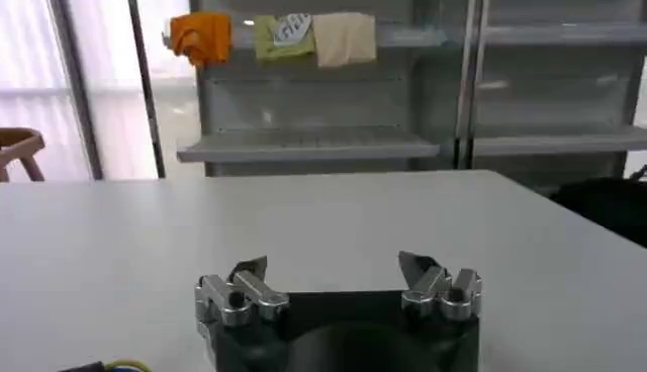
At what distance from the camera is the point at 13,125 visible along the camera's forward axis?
174.3 cm

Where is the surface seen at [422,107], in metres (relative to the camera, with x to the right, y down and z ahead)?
(0.399, -0.357, 1.411)

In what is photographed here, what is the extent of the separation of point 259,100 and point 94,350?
1354 mm

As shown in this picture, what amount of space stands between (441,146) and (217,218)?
0.95 m

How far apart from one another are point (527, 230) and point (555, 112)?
1.41 metres

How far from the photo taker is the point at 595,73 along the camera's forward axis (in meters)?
1.44

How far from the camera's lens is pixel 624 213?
1.24m

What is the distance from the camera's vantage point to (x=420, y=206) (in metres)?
0.46

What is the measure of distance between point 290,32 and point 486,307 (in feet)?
3.30

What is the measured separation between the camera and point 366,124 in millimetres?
1505

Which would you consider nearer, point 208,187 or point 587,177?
point 208,187

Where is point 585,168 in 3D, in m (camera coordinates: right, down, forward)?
(1.199, -0.112, 1.538)

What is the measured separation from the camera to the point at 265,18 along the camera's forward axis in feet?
3.42

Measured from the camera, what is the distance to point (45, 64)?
5.401ft

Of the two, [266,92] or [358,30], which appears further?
[266,92]

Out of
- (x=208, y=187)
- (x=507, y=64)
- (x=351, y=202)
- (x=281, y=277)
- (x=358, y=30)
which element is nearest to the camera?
(x=281, y=277)

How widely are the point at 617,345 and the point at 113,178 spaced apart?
2.08 metres

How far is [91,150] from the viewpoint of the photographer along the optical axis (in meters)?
1.74

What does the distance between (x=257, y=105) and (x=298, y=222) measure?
1168 millimetres

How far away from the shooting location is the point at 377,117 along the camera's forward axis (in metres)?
1.49

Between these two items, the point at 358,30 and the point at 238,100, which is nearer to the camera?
the point at 358,30

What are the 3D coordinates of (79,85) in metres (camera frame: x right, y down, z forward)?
(-1.241, -0.535, 1.656)

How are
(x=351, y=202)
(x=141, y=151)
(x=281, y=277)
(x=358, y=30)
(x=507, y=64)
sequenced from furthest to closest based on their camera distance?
(x=141, y=151), (x=507, y=64), (x=358, y=30), (x=351, y=202), (x=281, y=277)
